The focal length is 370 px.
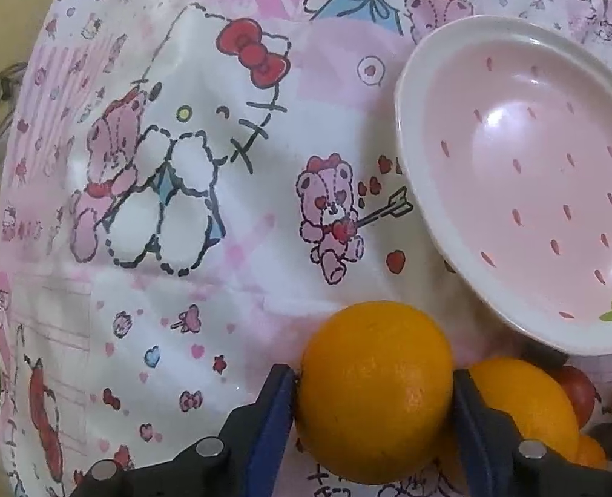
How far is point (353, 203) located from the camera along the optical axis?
6.11 inches

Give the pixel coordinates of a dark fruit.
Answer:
(609, 436)

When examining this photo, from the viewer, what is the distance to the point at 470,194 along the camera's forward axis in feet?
0.542

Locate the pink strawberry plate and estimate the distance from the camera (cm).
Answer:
(537, 178), 17.2 cm

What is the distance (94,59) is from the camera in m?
0.194

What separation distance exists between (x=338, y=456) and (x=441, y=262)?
0.095 metres

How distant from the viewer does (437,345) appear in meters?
0.106

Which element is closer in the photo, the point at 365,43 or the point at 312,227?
the point at 312,227

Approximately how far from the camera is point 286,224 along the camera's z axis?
0.151 metres

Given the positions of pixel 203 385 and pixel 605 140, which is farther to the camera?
pixel 605 140

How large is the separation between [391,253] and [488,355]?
6.4 centimetres

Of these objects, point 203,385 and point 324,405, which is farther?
point 203,385

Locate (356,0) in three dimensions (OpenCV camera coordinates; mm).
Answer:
(22, -145, 181)

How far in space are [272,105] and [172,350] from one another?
0.359 ft

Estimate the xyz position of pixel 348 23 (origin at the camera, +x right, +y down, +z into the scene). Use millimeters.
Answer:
(18, -122, 175)

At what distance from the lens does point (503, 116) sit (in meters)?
0.181

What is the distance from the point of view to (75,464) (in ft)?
0.405

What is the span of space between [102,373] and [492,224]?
0.611 feet

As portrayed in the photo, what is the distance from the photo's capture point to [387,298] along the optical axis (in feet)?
0.496
